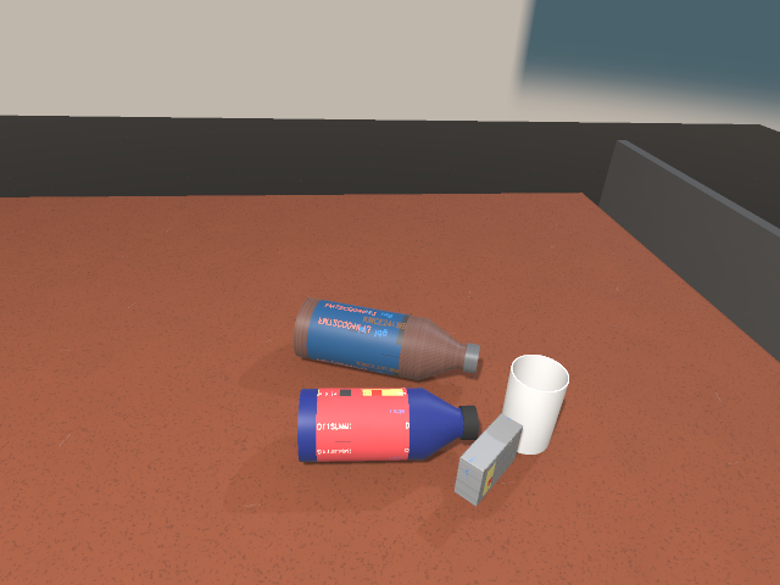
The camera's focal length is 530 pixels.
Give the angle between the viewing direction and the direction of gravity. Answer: 58 degrees
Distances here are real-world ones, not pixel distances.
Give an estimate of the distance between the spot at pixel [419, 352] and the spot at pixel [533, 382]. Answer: 111 mm
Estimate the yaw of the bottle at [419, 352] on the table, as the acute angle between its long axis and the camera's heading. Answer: 78 degrees
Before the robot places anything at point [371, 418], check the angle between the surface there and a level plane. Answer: 36 degrees
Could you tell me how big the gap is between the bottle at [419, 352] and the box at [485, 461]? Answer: 73 mm
